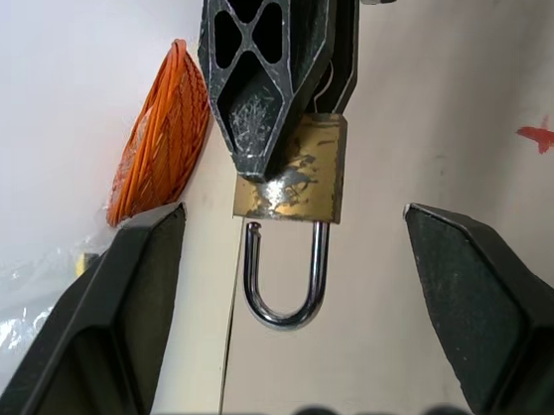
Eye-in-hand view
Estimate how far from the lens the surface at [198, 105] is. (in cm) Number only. 46.6
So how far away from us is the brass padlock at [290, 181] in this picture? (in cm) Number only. 8.8
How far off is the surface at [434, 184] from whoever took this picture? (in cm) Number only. 14.5
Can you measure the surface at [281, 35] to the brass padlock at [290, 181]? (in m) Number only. 0.032
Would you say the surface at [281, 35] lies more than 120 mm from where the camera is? no
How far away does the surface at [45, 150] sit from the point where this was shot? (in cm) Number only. 58.8
